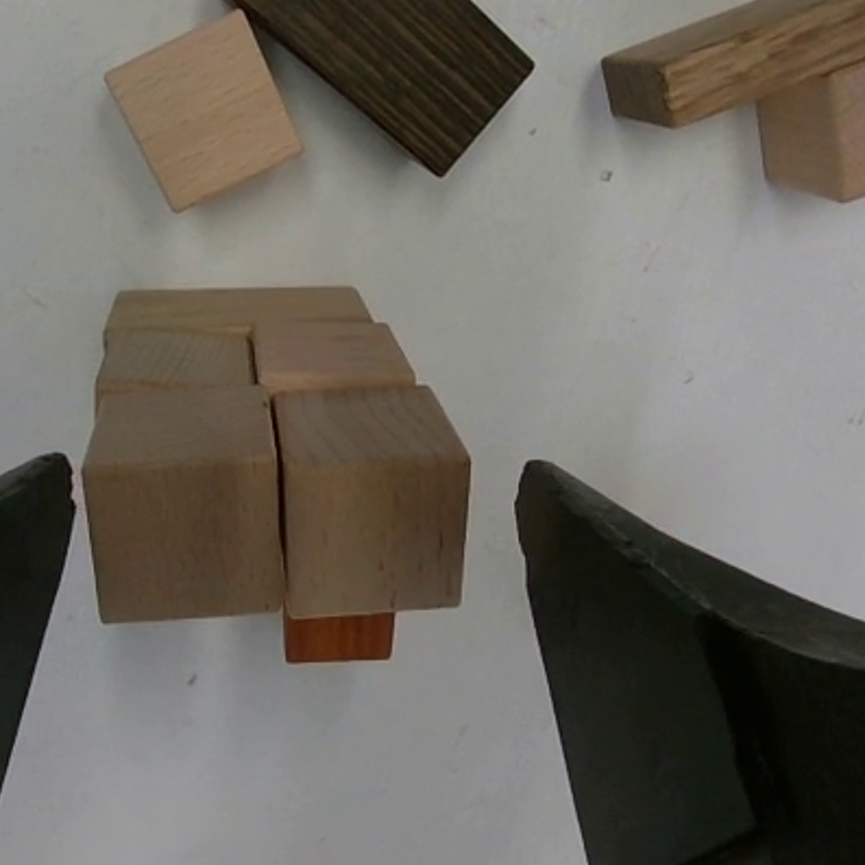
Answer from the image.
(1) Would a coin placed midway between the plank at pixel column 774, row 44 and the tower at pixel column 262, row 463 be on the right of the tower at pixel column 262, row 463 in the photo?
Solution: Yes.
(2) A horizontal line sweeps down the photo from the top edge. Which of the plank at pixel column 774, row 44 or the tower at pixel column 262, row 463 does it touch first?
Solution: The plank.
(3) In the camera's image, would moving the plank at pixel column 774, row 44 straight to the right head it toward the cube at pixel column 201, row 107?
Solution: No.
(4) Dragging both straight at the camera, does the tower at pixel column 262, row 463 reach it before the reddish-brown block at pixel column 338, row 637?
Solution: Yes.
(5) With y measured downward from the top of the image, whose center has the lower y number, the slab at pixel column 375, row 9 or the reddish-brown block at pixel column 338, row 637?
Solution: The slab.
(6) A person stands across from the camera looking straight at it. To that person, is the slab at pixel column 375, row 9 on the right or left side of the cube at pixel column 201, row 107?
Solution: Left.
